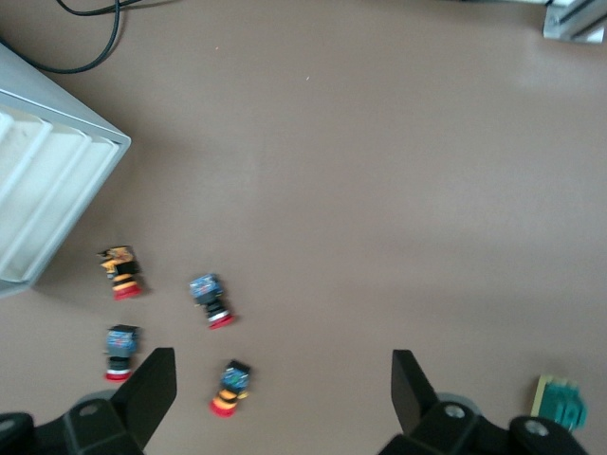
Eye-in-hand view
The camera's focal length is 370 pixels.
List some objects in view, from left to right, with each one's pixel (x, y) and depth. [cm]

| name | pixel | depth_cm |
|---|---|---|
| white plastic bin | [56, 153] | 43.8 |
| small toy figure | [120, 265] | 52.5 |
| small toy figure | [121, 340] | 53.6 |
| small toy figure | [207, 290] | 52.2 |
| small toy figure | [235, 380] | 52.9 |
| silver metal bracket | [581, 21] | 47.3 |

